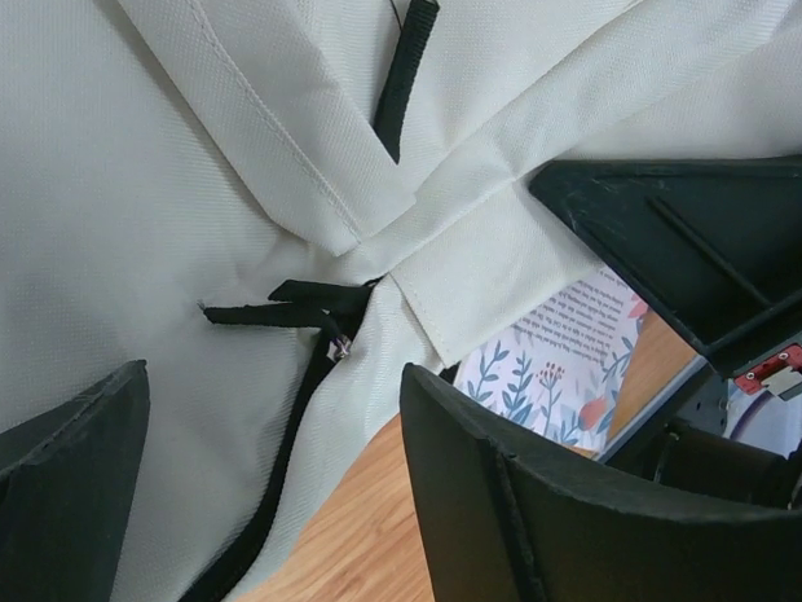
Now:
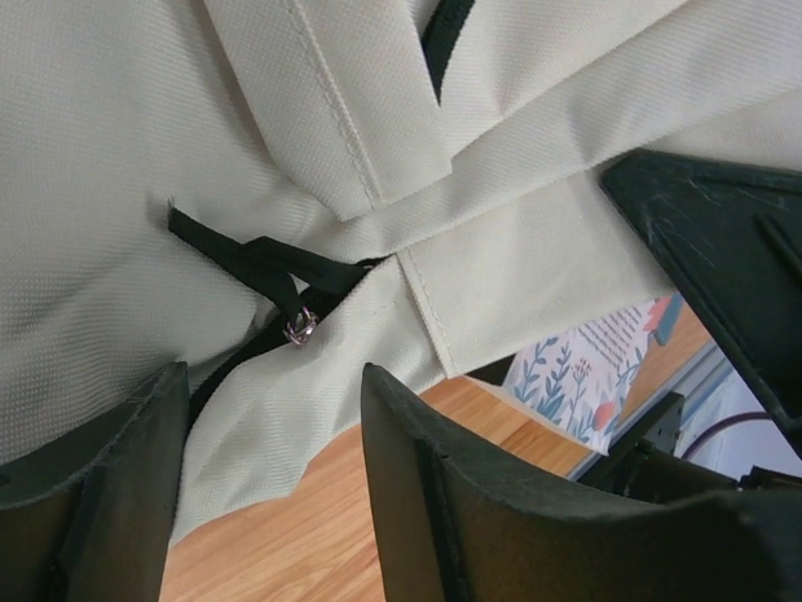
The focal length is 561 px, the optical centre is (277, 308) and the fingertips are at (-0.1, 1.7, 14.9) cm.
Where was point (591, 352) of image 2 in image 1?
[561, 355]
